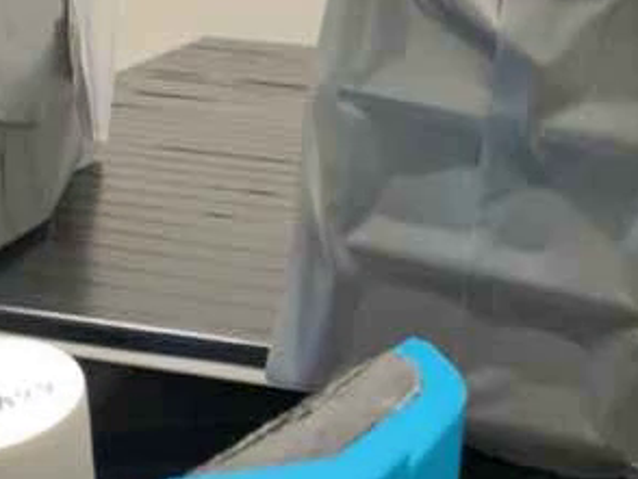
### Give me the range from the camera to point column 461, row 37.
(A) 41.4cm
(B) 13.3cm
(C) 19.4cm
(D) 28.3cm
C

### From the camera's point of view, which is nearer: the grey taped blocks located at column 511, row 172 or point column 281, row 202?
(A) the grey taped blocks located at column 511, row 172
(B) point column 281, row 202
A

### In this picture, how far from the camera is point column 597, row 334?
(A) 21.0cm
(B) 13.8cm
A

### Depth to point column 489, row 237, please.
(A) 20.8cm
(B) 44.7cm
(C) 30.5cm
A

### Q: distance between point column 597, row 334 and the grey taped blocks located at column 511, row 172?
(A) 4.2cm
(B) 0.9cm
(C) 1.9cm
A

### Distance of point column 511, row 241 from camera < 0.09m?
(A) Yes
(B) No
B

